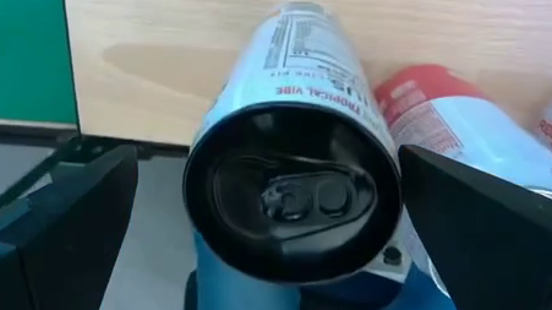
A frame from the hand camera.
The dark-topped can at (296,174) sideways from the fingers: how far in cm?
From here, 0.3 cm to the right.
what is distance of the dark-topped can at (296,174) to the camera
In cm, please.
Maybe 9.9 cm.
